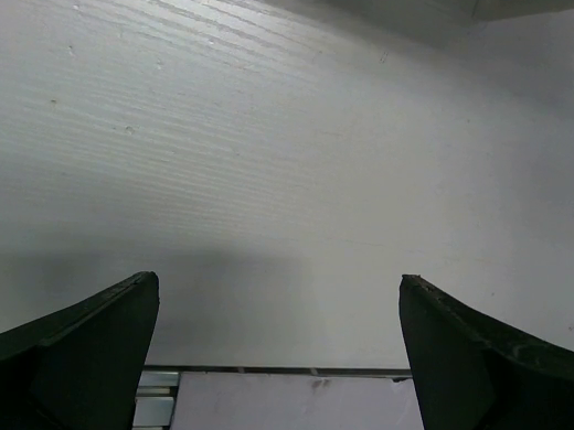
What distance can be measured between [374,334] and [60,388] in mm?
245

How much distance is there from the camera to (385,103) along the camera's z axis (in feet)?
0.833

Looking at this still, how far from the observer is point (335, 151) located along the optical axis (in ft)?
0.829

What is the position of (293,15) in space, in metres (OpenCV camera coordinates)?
(0.003, -0.101, 0.224)

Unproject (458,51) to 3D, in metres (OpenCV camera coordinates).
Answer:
(0.102, -0.097, 0.260)

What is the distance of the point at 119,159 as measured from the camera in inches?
8.54

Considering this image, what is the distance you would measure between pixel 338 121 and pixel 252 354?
153 millimetres

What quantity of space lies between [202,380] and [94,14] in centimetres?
20.6

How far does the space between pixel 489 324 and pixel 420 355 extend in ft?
0.110

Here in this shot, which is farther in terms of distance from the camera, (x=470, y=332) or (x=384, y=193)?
(x=384, y=193)

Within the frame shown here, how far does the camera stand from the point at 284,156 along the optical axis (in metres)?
0.243

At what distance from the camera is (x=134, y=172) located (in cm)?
22.1

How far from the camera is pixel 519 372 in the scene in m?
0.068

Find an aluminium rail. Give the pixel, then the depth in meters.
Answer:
[151, 423], 0.264 meters

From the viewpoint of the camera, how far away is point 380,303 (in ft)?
0.968

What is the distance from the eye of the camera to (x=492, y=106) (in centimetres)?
27.9

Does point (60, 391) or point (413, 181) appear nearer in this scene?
point (60, 391)
